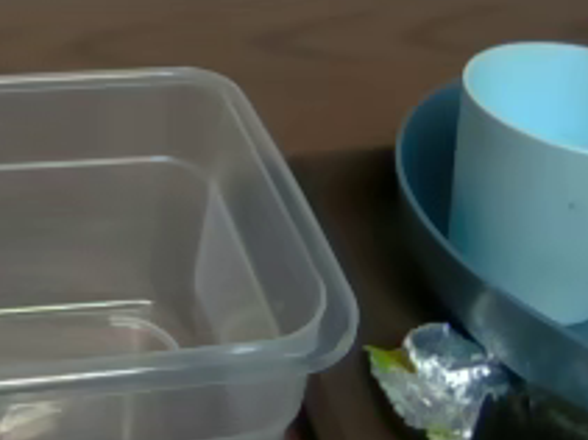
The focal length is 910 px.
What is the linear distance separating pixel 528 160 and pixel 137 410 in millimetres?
166

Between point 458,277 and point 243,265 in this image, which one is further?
point 458,277

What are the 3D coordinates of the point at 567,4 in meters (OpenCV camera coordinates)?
(0.169, -0.139, 0.623)

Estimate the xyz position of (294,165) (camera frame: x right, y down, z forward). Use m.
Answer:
(-0.002, -0.026, 0.436)

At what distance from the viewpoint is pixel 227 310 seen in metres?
0.295

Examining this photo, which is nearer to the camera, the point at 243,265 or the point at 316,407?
the point at 243,265

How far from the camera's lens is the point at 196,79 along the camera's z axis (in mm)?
292

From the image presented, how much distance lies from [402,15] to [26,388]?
452 millimetres

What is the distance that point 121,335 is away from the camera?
333 millimetres

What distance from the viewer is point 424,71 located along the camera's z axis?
530mm

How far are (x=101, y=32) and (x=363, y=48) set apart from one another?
15.3 centimetres

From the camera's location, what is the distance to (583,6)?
621 millimetres

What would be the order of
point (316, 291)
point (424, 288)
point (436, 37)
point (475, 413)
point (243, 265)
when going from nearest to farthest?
point (316, 291), point (243, 265), point (475, 413), point (424, 288), point (436, 37)

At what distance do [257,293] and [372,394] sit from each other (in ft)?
0.265

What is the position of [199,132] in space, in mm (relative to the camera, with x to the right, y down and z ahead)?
(-31, -28, 297)

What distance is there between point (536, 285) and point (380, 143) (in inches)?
5.46

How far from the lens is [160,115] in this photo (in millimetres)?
298

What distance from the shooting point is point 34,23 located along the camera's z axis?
52.8cm

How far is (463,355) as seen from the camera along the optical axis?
327mm

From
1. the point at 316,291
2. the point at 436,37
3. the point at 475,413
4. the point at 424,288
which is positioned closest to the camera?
the point at 316,291

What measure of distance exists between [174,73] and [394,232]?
145mm

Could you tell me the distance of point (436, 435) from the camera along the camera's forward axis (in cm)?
29.8

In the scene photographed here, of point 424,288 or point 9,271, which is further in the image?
point 424,288
